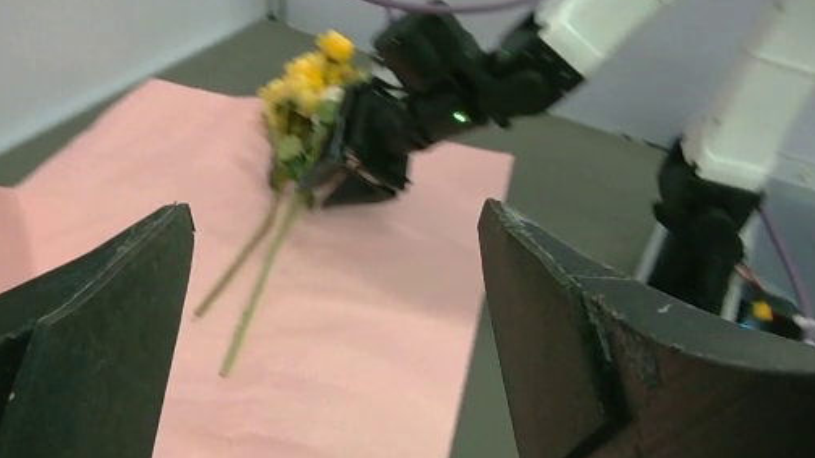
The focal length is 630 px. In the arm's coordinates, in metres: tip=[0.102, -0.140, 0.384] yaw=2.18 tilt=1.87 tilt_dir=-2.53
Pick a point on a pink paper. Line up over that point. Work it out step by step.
Pink paper: pixel (329, 426)
Spot straight below the gripper: below the image
Error right in the image ≈ -0.008 m
Error up in the image ≈ 0.180 m
Image right, in the arm's axes = (cos(yaw), sin(yaw)) = (cos(2.18), sin(2.18)) = (-0.572, 0.820)
Image up, in the arm's axes = (-sin(yaw), cos(yaw)) = (-0.820, -0.572)
Move = error right × image right + error up × image up = -0.008 × (-0.572, 0.820) + 0.180 × (-0.820, -0.572) = (-0.143, -0.110) m
New position = tip + move = (0.102, -0.140) + (-0.143, -0.110) = (-0.041, -0.250) m
Length of the move = √((-0.143)² + (-0.110)²) = 0.180 m
Lined up already (within 0.02 m)? 0.180 ≥ 0.02, so no
